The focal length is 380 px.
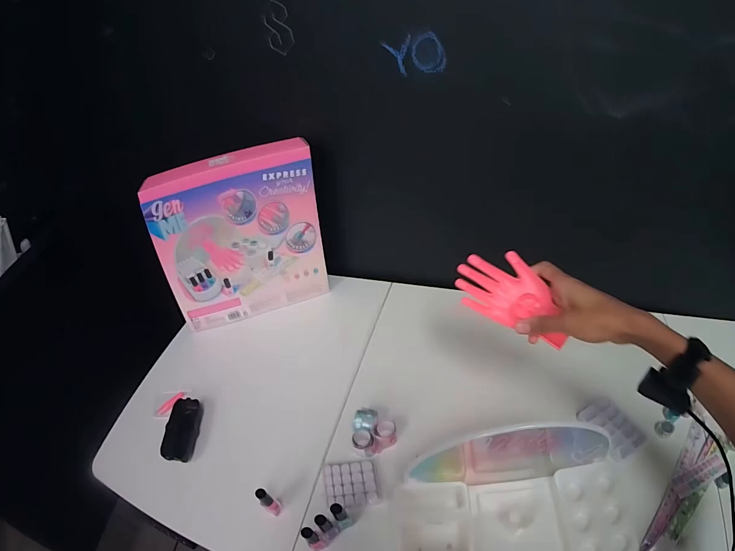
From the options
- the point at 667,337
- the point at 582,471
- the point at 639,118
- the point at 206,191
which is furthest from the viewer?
the point at 206,191

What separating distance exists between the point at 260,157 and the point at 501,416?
1.807 ft

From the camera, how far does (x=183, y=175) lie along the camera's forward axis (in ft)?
1.85

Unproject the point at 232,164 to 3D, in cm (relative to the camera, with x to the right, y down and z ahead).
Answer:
(-22.8, -18.1, 57.5)

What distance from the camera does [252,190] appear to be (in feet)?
1.96

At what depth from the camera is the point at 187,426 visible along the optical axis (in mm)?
504

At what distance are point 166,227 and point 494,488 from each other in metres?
0.63

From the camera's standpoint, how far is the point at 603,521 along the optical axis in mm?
304

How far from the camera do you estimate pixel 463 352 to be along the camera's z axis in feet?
1.96

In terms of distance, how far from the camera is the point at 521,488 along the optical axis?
37.3cm

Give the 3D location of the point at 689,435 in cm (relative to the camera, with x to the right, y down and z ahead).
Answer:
(49.0, 25.5, 38.5)

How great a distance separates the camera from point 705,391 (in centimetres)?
23.9

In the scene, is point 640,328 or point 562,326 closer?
point 640,328

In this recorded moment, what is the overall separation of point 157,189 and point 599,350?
79.7 cm

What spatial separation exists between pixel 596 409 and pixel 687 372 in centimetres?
19.3

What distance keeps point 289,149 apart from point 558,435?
59.0 cm

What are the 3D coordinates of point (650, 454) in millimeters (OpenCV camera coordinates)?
(395, 262, 381)

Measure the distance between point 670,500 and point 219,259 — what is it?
81.5 centimetres

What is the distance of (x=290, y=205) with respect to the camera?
0.64 meters

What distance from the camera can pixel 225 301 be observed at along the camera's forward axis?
27.00 inches

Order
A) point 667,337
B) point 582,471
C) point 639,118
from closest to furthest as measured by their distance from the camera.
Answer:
point 667,337 < point 582,471 < point 639,118

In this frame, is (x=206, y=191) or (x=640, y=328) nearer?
(x=640, y=328)

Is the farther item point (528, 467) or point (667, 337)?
point (528, 467)
